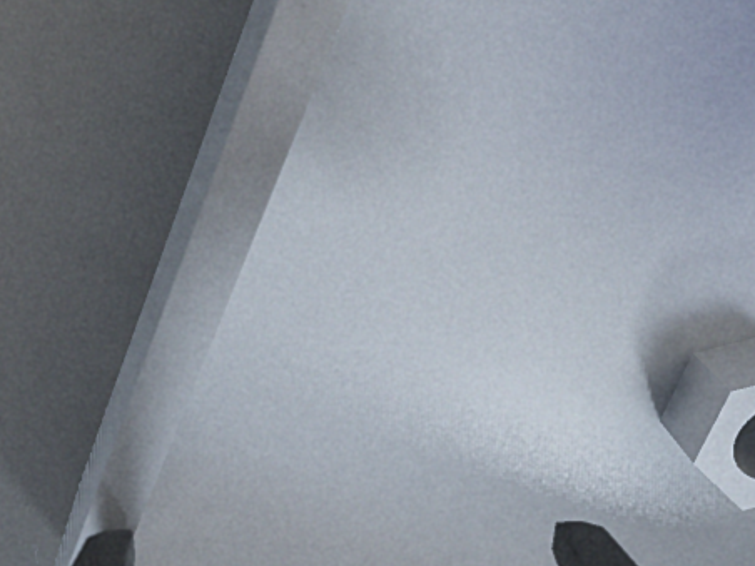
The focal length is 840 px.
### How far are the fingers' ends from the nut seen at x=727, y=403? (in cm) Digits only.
11.2

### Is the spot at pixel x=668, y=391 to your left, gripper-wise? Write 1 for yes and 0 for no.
0

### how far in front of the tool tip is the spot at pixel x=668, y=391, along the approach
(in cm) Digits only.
8.3

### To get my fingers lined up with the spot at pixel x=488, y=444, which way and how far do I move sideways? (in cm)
right by 4.4

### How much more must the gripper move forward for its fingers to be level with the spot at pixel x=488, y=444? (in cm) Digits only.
8.4

